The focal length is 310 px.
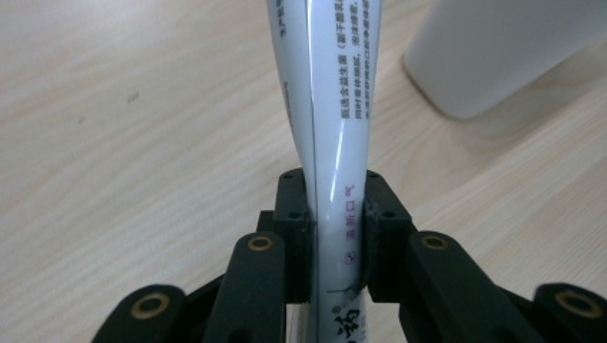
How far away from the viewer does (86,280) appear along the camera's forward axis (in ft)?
0.556

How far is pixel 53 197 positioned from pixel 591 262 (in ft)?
1.105

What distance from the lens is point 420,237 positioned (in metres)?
0.074

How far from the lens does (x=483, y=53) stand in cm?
16.6

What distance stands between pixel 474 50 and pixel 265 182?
14.1 centimetres

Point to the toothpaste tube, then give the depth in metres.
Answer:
[332,107], 0.088 metres

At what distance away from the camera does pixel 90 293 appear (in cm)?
16.8

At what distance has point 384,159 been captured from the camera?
0.207m

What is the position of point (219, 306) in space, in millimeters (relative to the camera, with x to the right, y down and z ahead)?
(-14, 23, 53)

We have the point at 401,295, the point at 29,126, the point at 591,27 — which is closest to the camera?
the point at 401,295

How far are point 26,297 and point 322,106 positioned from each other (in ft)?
0.627

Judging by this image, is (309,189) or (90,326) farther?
(90,326)

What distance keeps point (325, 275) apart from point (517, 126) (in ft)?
0.692

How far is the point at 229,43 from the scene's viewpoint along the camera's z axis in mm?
222

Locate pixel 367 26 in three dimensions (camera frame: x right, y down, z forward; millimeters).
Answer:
(18, -41, 88)

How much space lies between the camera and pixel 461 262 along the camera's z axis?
64mm

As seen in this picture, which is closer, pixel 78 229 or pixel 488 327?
pixel 488 327

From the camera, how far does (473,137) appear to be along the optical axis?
219mm
